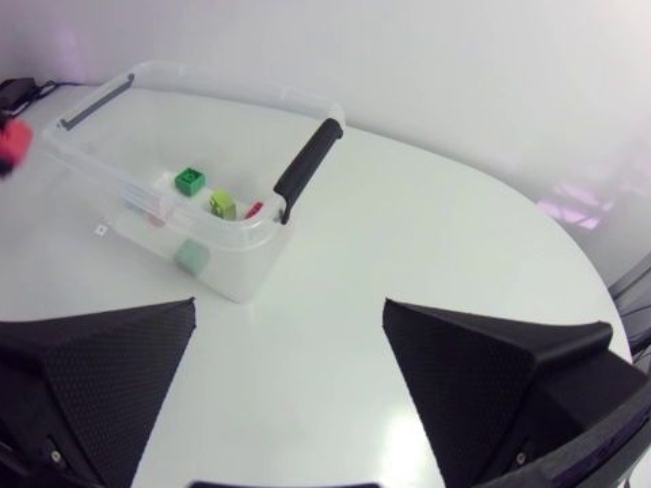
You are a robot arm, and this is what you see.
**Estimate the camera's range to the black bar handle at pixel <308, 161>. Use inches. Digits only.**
8.8

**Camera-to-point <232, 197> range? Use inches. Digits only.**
16.3

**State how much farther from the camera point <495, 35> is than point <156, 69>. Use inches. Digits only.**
2.9

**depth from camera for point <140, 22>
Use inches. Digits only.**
17.2

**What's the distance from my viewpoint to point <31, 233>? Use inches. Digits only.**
12.4

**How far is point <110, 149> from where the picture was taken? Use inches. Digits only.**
12.2

